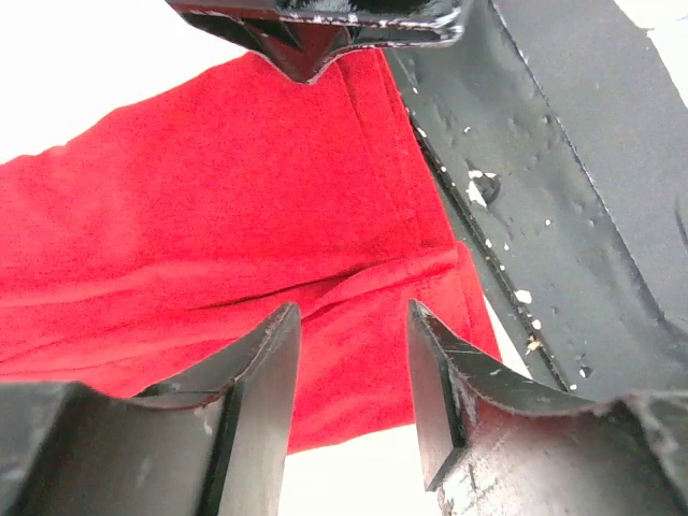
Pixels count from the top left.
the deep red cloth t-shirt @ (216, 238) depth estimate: 242mm
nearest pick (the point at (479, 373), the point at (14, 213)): The point at (479, 373)
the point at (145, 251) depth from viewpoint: 248mm
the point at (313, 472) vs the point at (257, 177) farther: The point at (313, 472)
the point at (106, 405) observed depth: 41mm
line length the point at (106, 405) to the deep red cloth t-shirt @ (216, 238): 210mm
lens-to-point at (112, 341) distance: 263mm
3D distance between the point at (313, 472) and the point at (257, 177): 190mm
